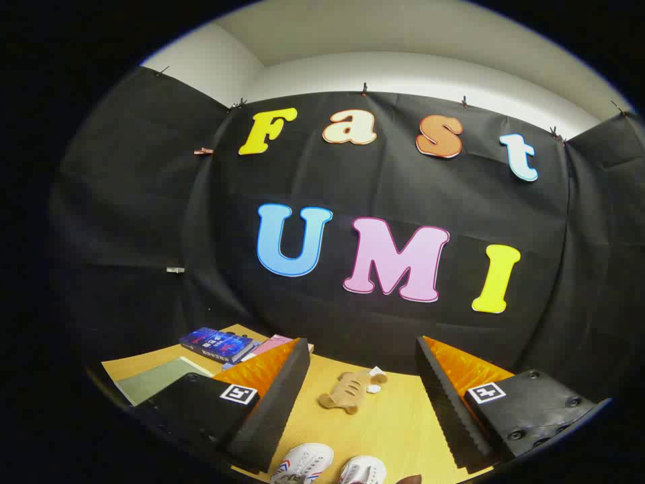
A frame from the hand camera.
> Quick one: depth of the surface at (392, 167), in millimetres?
Depth: 753 millimetres.
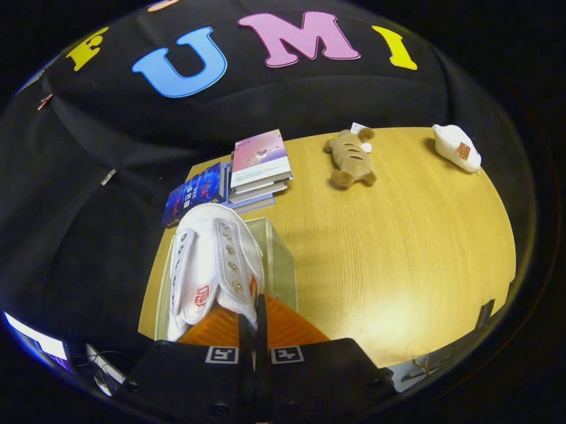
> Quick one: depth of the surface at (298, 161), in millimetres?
Depth: 607 millimetres.
